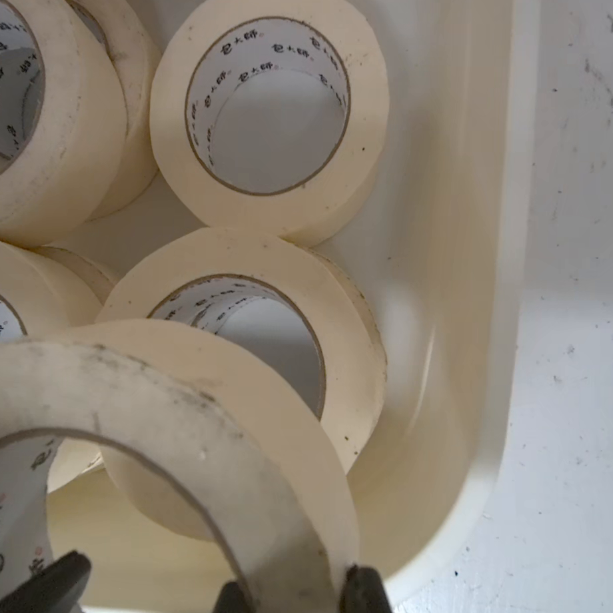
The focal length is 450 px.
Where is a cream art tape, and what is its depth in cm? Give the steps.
Pixel: (264, 33)
Endpoints: (154, 81), (386, 129)
Apparent span = sqrt((386 - 154)^2 + (129 - 81)^2) = 237 px
Real span ≈ 11.8 cm
Depth = focal length * real span / apparent span = 450 * 11.8 / 237 = 22.4 cm
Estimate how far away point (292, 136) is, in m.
0.251
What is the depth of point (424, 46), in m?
0.242
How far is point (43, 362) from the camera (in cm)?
7.9
